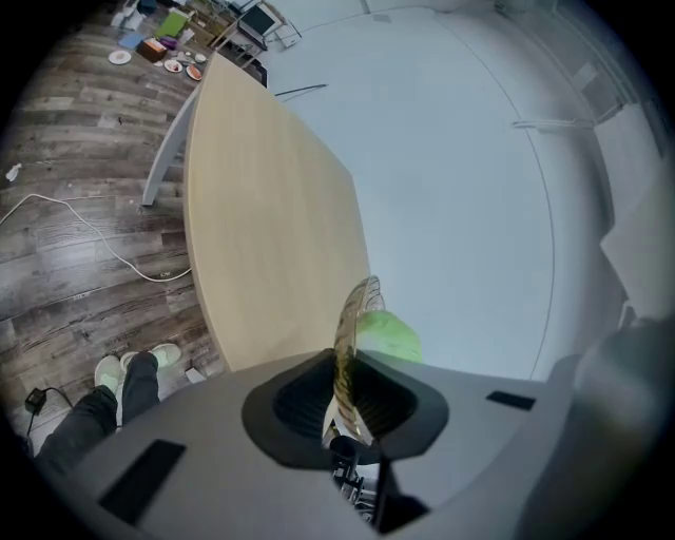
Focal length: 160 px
Looking through the camera, the spot at (198, 218) is about 16 cm away.
Looking through the camera, the table at (263, 232) is about 27 cm away.
Looking through the camera, the spot at (319, 181) is about 51 cm away.
Looking through the camera, the spot at (475, 224) is about 75 cm away.
